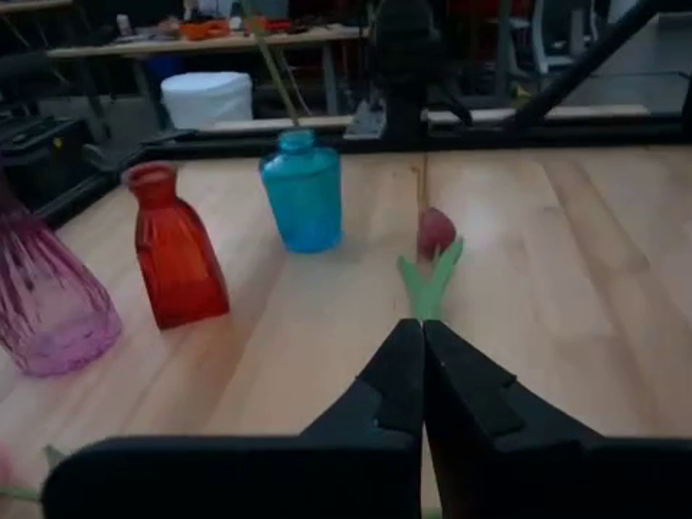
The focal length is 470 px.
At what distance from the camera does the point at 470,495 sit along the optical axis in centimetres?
6.7

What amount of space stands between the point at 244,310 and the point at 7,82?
386.5 centimetres

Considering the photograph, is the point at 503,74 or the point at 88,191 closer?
the point at 88,191

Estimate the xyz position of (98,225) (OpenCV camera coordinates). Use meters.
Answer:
(-0.261, -0.036, 0.517)

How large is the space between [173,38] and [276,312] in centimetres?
273.1

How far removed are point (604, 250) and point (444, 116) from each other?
33.5cm

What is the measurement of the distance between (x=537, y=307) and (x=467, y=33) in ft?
10.541

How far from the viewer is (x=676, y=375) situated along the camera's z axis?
0.253m

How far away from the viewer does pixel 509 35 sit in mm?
2591

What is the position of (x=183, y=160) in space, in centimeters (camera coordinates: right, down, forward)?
(-22.1, -13.6, 66.2)

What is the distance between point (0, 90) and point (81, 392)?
12.670ft

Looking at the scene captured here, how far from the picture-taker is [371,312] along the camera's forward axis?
34.0 cm

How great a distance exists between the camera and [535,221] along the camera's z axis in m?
0.421

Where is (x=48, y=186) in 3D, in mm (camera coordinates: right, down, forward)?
(-1195, -293, 1978)

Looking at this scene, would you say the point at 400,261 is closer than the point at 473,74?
Yes

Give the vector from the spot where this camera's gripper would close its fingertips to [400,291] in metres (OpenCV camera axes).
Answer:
(0.023, 0.005, 0.248)

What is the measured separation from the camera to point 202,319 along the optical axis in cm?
35.7

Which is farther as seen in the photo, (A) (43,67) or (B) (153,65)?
(A) (43,67)

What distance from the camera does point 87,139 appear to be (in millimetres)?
2250

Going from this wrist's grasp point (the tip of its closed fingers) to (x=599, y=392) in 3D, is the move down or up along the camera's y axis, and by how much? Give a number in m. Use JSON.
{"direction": "down", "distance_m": 0.056}

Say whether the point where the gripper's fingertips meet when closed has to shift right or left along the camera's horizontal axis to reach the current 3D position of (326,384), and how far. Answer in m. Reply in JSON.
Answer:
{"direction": "left", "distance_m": 0.031}

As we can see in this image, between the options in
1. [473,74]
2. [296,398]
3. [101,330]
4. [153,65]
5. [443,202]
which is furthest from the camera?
[473,74]

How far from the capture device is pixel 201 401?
0.288 meters

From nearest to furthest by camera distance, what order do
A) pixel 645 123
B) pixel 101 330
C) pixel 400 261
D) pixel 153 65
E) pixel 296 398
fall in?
pixel 296 398 → pixel 101 330 → pixel 400 261 → pixel 645 123 → pixel 153 65

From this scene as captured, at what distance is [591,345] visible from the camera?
283mm

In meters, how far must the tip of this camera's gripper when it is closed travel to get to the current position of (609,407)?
0.193

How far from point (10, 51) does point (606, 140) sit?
12.758 feet
